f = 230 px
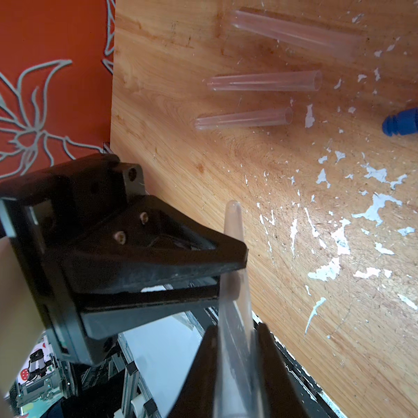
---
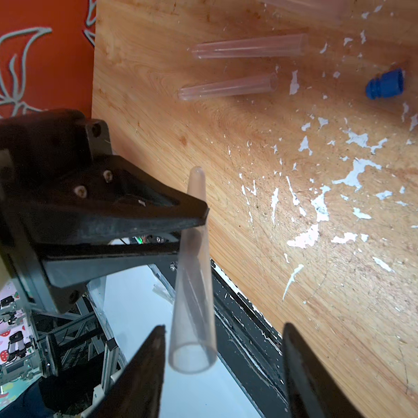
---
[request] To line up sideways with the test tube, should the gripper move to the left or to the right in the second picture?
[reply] right
